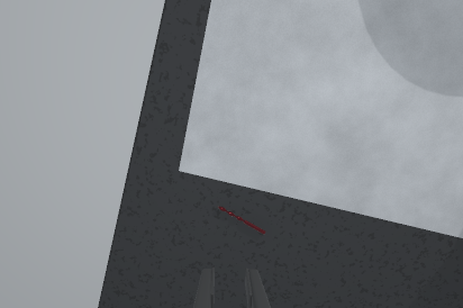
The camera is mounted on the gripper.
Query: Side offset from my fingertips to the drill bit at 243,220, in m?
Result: right 0.015 meters
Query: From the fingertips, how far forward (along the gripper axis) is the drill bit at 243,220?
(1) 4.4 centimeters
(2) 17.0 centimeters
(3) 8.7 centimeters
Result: 3
